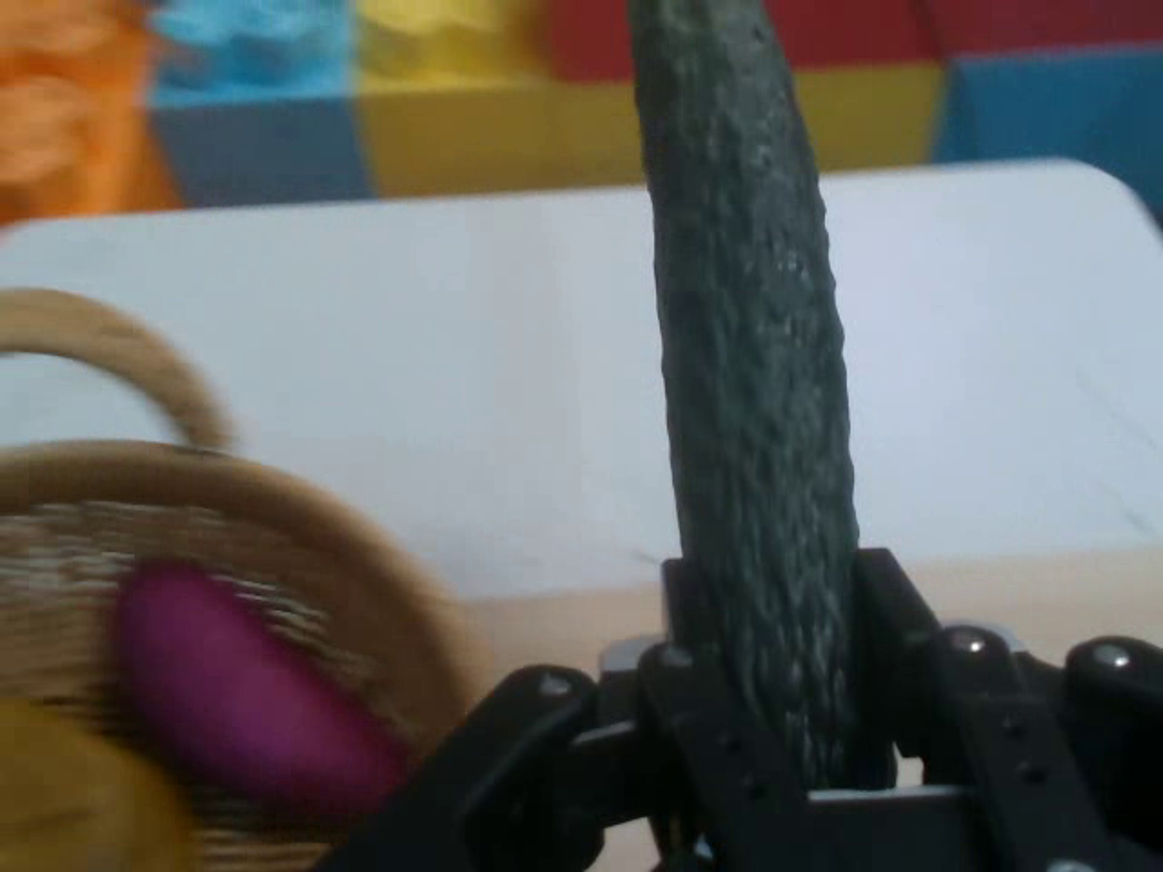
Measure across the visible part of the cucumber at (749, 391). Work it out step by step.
Actual size ≈ 2.7 cm
Edges: (666, 399), (845, 383)
Apparent size = √((845 − 666)² + (399 − 383)²) = 180 px
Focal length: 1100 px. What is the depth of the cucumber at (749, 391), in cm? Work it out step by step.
Distance = focal length × actual size ÷ apparent size = 1100 × 2.7 ÷ 180 = 16.5 cm
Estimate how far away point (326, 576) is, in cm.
34.8
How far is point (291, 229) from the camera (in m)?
0.55
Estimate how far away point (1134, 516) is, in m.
0.43
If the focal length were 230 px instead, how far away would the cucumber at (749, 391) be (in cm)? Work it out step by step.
Distance = focal length × actual size ÷ apparent size = 230 × 2.7 ÷ 180 = 3.5 cm
